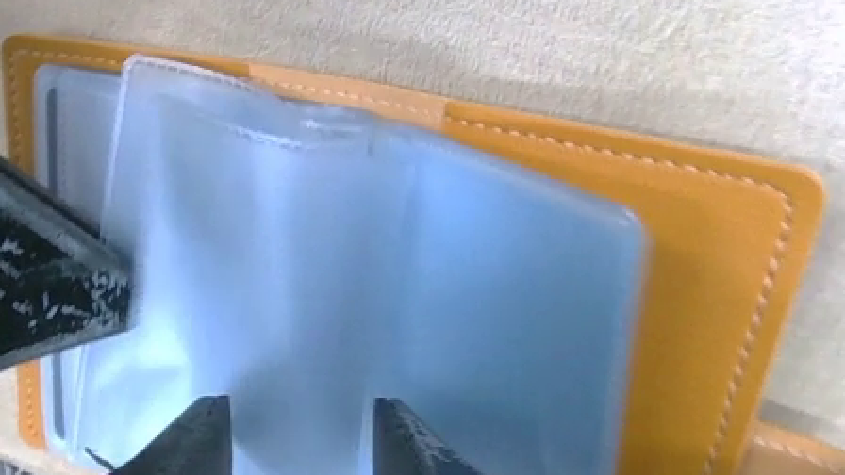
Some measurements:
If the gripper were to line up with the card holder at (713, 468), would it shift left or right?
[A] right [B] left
[A] right
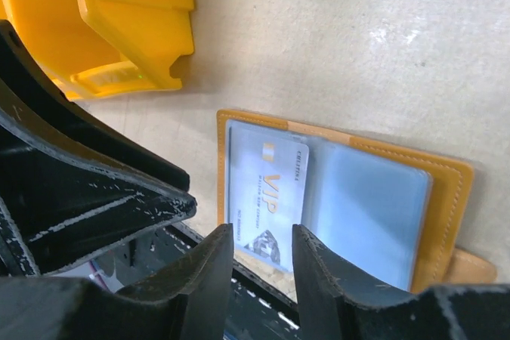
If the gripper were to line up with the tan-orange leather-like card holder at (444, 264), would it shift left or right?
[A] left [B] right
[B] right
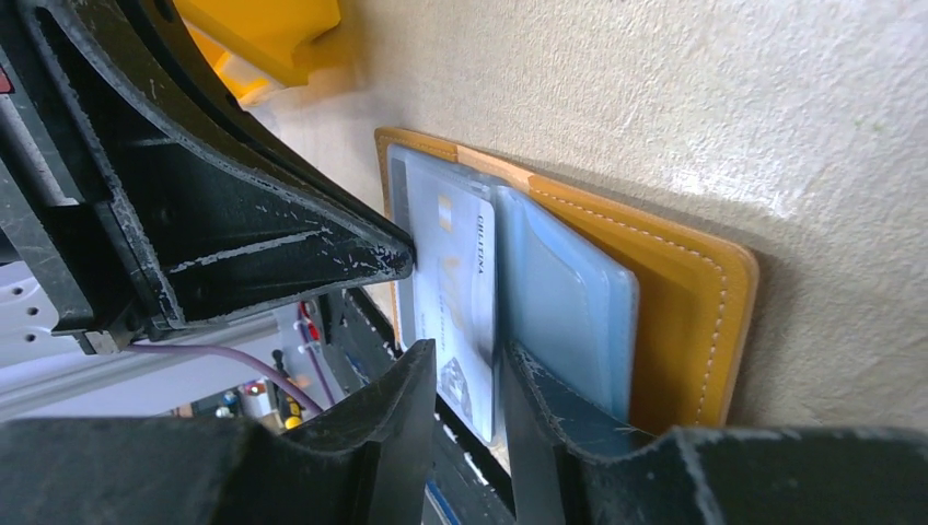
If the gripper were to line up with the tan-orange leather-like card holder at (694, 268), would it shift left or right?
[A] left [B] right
[B] right
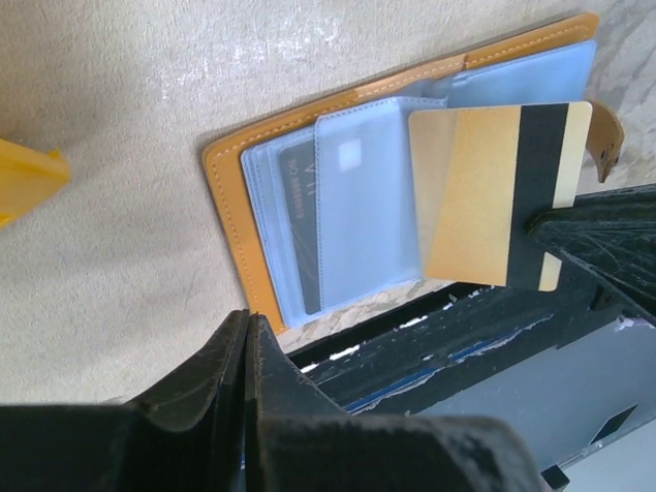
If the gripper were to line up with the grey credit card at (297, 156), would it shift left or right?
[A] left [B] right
[B] right
